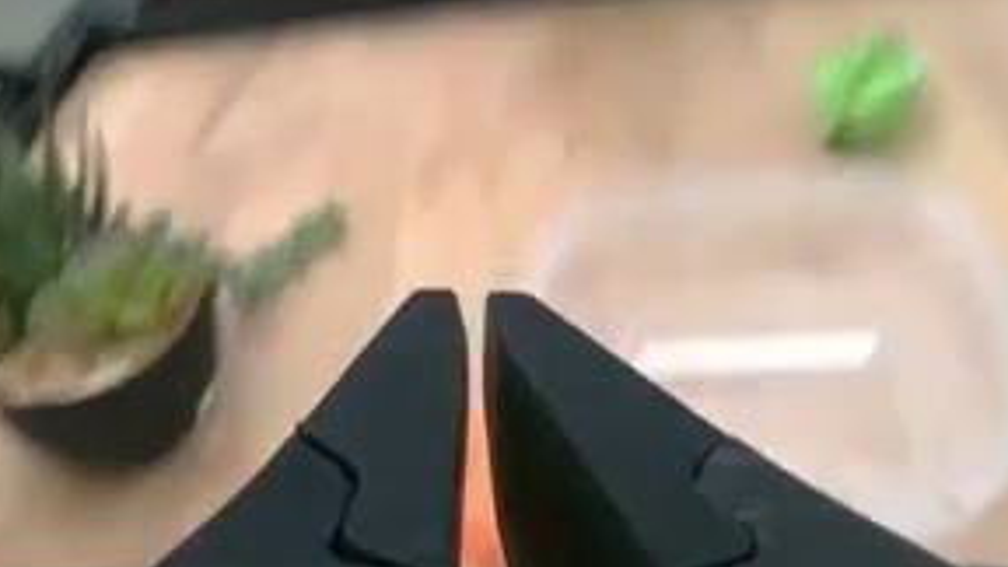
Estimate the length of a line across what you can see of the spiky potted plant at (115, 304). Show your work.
Physical size ≈ 9.8 cm
Opposite edges: (72, 458), (140, 215)
Size in the image = √((140 - 72)² + (458 - 215)²) = 252 px
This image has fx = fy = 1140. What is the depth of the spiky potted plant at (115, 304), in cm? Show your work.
Depth = focal length · physical size / size in the image = 1140 · 9.8 / 252 = 44.3 cm
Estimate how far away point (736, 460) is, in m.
0.072
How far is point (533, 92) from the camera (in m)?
0.650
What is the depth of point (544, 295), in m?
0.438
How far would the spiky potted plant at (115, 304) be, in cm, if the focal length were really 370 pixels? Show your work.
Depth = focal length · physical size / size in the image = 370 · 9.8 / 252 = 14.4 cm
